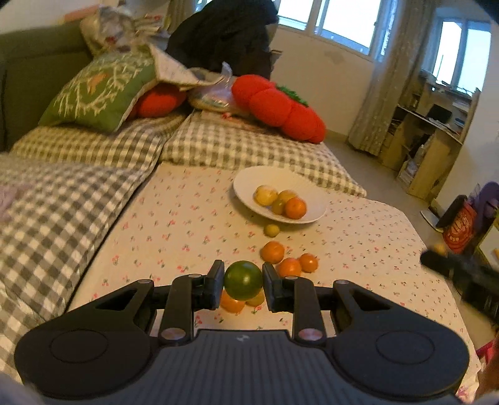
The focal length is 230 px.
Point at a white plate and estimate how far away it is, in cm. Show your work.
Pixel: (248, 179)
Edge pixels: (235, 176), (324, 213)
Span in pixels = √((324 − 235)² + (213 − 176)²) = 96 px
Actual span ≈ 21.1 cm
Distance = focal length × actual span ÷ span in pixels = 230 × 21.1 ÷ 96 = 50.6 cm
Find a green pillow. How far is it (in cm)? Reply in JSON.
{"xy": [101, 96], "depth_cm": 46.6}
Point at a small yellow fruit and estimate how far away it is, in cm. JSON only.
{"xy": [271, 230], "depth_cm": 43.5}
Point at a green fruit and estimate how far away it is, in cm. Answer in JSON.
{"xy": [243, 280], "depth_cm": 14.0}
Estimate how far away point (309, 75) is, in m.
2.07
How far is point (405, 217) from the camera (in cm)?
63.5
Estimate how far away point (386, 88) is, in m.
1.81
